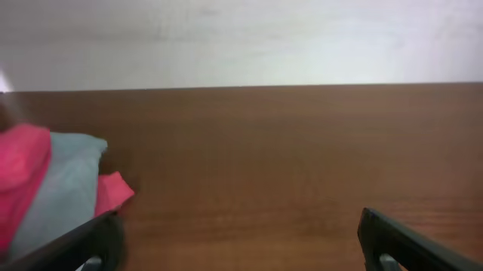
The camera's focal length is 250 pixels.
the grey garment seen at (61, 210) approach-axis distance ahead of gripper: 0.13 m.
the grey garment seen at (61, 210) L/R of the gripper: Left.
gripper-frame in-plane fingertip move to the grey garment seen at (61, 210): 0.19 m to the left; 0.11 m down.
